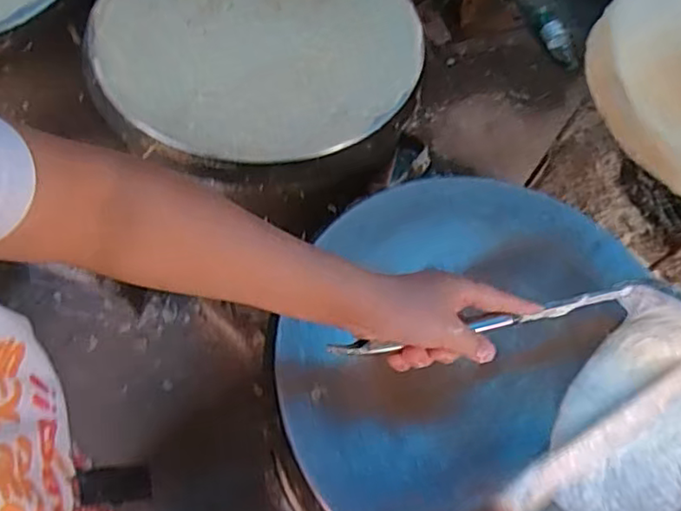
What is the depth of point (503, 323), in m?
0.475
